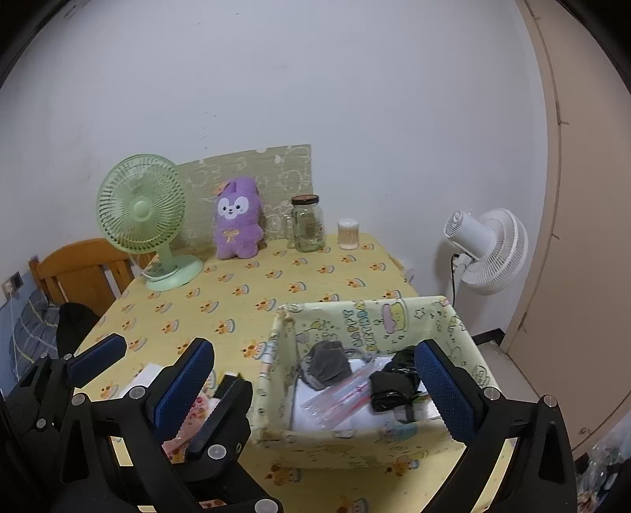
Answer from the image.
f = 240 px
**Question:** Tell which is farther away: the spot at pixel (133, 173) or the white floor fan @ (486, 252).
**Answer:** the white floor fan @ (486, 252)

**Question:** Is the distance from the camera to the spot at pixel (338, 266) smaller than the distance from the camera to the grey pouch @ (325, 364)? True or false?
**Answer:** false

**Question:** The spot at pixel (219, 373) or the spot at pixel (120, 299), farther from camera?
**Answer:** the spot at pixel (120, 299)

